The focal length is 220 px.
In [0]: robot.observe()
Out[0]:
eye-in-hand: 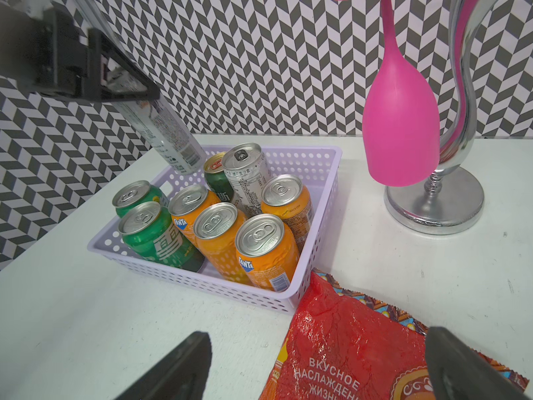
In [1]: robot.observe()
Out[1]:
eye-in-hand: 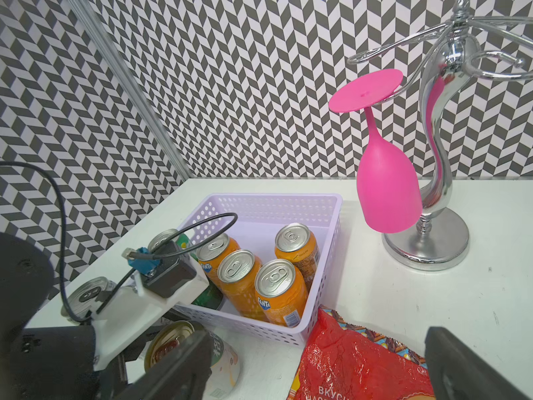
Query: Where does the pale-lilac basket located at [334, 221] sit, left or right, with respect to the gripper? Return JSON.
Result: {"answer": "right"}
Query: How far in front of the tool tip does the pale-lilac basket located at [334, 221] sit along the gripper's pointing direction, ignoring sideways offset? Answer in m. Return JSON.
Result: {"answer_m": 0.277}
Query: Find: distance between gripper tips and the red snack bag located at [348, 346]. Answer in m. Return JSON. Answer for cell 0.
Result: {"answer_m": 0.156}
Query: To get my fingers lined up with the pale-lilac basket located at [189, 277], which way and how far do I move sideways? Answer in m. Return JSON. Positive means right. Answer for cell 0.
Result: {"right_m": -0.140}
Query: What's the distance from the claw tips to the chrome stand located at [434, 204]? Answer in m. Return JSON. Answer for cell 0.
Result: {"answer_m": 0.318}
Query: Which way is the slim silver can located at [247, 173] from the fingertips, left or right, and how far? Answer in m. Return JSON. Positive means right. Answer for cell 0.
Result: {"right_m": -0.073}
